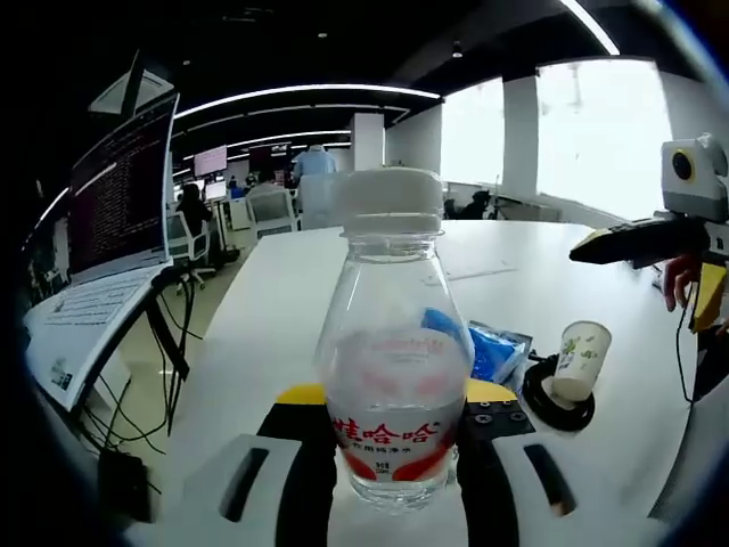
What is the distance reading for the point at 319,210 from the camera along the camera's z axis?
1153mm

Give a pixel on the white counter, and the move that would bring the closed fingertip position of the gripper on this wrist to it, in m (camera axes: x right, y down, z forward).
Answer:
(273, 308), offset (-0.204, 0.001, 0.282)

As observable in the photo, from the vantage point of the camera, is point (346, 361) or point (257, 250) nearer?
point (346, 361)

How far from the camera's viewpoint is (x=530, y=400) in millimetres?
209

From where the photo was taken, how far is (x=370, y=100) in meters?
4.152

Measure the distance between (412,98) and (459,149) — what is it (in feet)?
5.890

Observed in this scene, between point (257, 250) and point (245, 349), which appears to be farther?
point (257, 250)

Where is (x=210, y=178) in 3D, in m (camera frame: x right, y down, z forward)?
(-2.498, -1.441, 2.502)

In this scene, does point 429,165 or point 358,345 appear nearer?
point 358,345

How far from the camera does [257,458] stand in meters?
0.047

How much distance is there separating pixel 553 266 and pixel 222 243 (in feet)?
10.957

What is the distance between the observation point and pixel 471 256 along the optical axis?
0.650 meters

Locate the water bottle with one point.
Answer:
(393, 342)

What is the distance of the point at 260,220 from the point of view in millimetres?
2094

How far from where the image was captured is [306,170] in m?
2.296

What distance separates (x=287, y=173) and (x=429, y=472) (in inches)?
132.89

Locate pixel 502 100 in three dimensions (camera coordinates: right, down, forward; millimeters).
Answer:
(1620, -2503, 2377)

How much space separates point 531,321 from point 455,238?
50.6 cm

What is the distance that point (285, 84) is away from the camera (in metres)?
2.663
